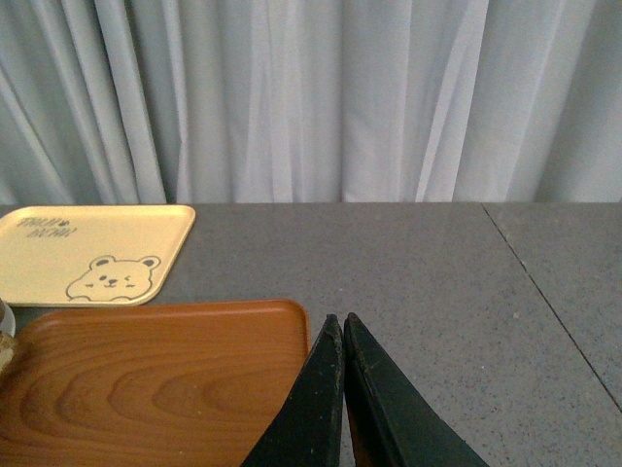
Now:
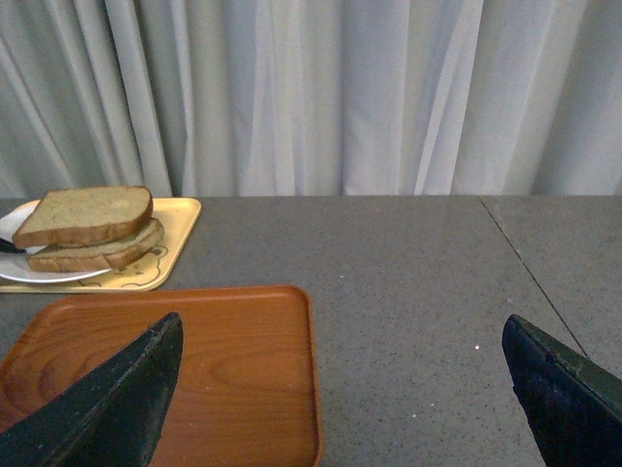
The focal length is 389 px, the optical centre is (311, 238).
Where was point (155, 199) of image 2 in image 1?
[149, 206]
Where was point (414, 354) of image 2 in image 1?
[417, 374]
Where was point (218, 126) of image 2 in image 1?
[213, 131]
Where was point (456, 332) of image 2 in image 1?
[460, 350]
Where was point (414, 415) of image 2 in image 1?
hidden
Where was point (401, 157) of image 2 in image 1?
[402, 163]
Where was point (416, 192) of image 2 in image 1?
[417, 199]
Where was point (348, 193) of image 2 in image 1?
[347, 200]
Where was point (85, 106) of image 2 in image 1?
[74, 110]
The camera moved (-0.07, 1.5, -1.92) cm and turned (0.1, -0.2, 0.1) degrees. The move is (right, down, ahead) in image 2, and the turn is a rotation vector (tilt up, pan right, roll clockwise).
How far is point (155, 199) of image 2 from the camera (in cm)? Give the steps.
Same point in image 1: (149, 206)
Lens distortion: small
With the camera's turn undone = (149, 206) rotated by (-0.1, 0.2, -0.1) degrees = (151, 207)
Parallax in y = 207 − 199 = 8 px, too small to triangulate
Estimated depth ≈ 66.5 cm
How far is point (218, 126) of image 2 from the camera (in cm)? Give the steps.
Same point in image 1: (213, 131)
Lens distortion: small
With the camera's turn undone = (213, 131) rotated by (-0.1, 0.2, -0.1) degrees = (214, 132)
Parallax in y = 132 − 126 = 6 px, too small to triangulate
Estimated depth ≈ 62.6 cm
